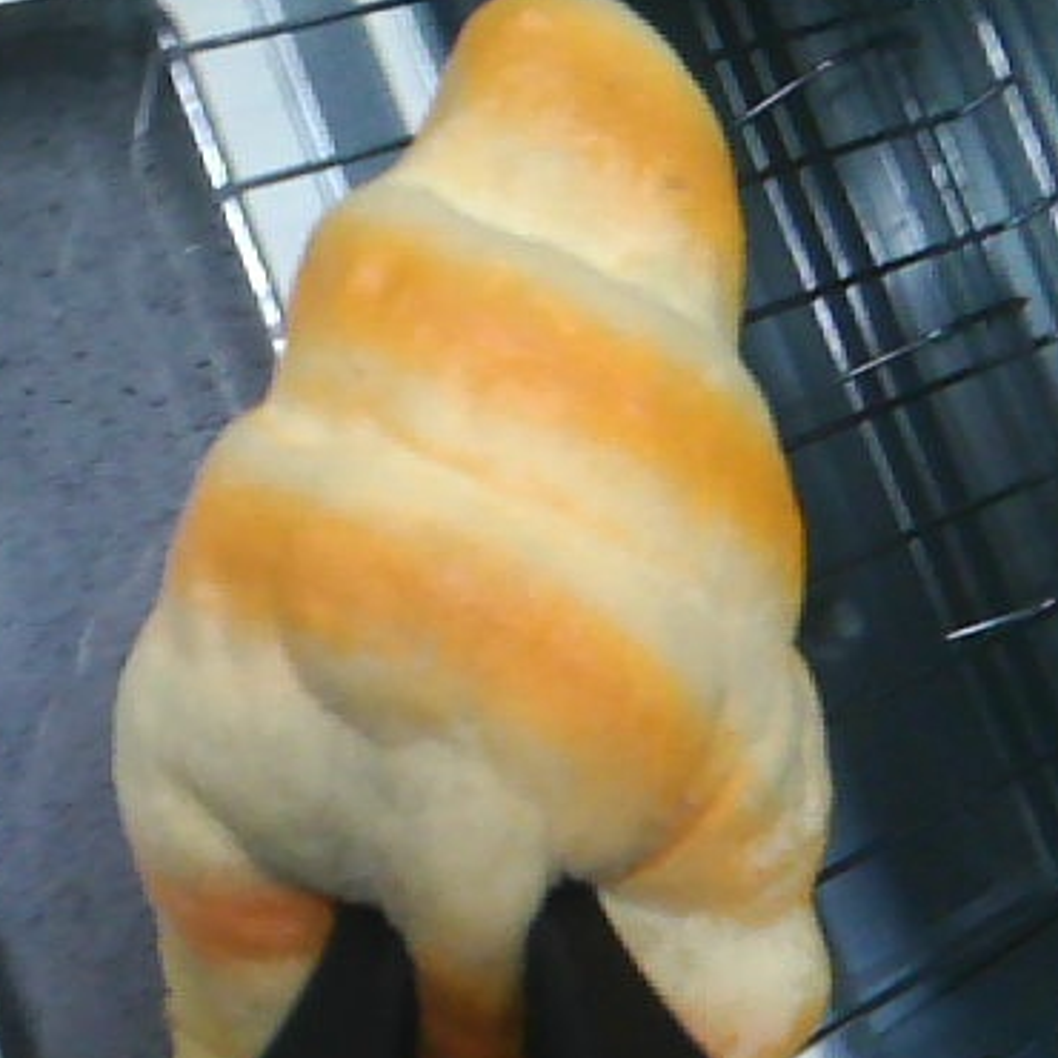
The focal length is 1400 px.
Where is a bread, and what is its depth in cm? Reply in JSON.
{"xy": [464, 659], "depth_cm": 10.7}
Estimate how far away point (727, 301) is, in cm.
13.4
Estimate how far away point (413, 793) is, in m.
0.11
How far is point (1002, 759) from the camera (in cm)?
33.1
